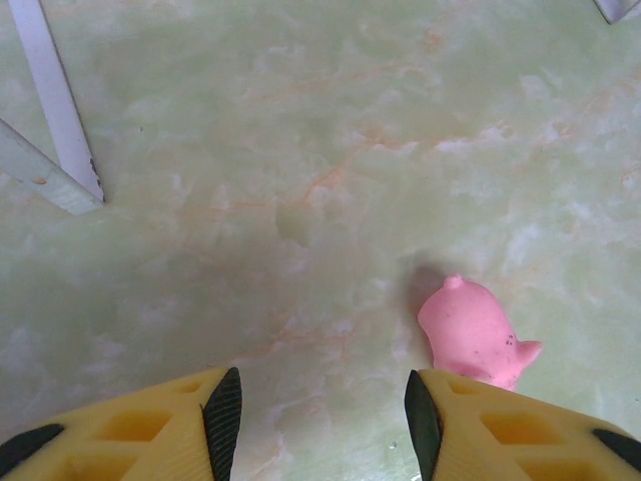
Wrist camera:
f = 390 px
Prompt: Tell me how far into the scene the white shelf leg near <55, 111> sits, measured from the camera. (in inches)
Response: 6.4 in from the camera.

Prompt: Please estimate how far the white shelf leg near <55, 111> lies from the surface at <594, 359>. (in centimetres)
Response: About 25.1 cm, straight-line.

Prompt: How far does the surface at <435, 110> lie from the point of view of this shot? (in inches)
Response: About 7.4 in from the camera.

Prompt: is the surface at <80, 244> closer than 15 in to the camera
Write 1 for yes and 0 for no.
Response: 1

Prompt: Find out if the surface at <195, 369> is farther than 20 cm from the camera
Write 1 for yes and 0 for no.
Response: 0

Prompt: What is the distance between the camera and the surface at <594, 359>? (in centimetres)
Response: 16.7 cm.

